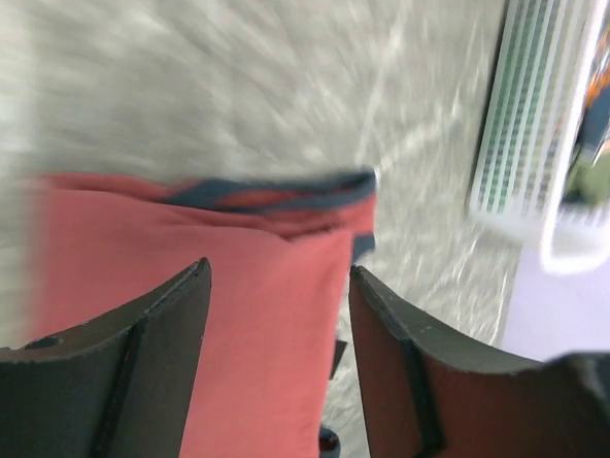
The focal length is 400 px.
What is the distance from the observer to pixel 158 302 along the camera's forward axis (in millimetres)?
100

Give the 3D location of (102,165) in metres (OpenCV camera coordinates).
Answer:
(-0.109, -0.034, 0.212)

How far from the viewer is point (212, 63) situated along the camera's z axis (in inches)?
9.45

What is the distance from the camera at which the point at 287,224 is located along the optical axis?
0.931 ft

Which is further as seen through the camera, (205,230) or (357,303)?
(205,230)

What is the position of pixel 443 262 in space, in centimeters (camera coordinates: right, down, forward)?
(16.0, 3.9, 47.0)

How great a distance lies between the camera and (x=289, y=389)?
31.0 cm

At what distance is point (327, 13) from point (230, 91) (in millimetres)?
99

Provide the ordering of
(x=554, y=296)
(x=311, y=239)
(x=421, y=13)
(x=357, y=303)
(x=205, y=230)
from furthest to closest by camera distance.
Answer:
(x=554, y=296) → (x=421, y=13) → (x=311, y=239) → (x=205, y=230) → (x=357, y=303)

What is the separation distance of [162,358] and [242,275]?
0.543 ft

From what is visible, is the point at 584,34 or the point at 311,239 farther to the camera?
the point at 584,34

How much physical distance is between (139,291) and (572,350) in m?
0.643

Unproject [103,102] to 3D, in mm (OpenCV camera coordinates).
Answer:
(-105, -66, 206)

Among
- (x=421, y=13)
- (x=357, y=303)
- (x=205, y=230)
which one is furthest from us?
(x=421, y=13)

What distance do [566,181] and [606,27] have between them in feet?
0.585

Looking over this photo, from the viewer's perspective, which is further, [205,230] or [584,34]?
[584,34]

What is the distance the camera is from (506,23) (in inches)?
17.28

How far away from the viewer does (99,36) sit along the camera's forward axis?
0.198 m

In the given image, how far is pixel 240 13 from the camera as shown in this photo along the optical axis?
245 millimetres

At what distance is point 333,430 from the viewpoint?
1.308ft

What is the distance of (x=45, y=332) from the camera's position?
0.206 meters

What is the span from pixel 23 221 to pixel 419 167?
332mm

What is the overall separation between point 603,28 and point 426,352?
551 mm
